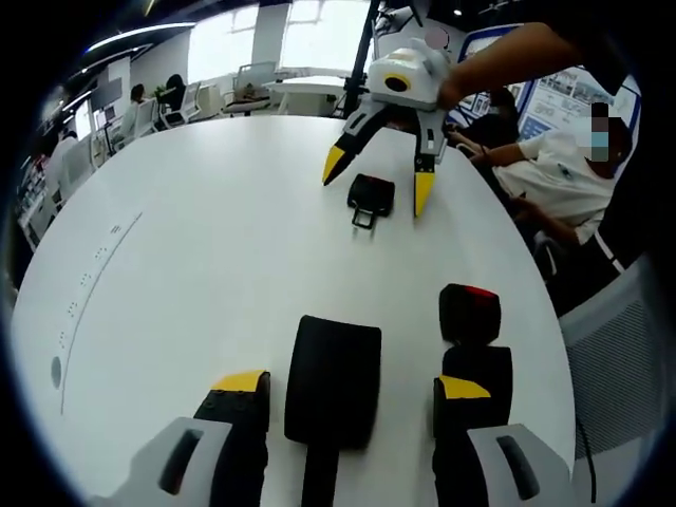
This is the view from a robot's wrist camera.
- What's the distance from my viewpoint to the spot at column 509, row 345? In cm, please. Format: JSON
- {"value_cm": 17.0}
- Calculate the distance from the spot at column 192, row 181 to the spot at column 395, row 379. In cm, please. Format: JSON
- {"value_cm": 35.5}
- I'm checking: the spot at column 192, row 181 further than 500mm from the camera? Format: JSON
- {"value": false}
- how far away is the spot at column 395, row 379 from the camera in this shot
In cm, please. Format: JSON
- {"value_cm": 14.3}
